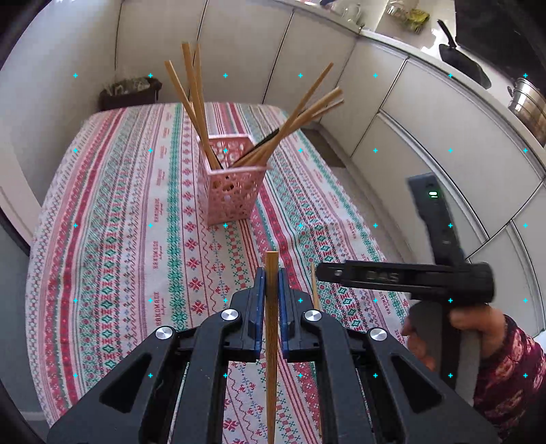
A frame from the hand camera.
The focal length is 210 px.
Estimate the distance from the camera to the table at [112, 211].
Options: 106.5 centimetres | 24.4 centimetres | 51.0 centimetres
24.4 centimetres
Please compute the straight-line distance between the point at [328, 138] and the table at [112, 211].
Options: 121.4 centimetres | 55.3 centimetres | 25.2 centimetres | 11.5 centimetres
121.4 centimetres
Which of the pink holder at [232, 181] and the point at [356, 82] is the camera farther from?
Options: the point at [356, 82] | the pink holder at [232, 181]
the point at [356, 82]
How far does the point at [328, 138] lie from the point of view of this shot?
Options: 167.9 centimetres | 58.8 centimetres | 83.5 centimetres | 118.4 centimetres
118.4 centimetres
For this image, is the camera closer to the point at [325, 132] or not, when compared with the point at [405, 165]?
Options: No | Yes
No
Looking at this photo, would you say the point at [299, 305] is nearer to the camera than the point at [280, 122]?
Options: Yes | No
Yes
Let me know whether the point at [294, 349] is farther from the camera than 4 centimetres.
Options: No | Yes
Yes
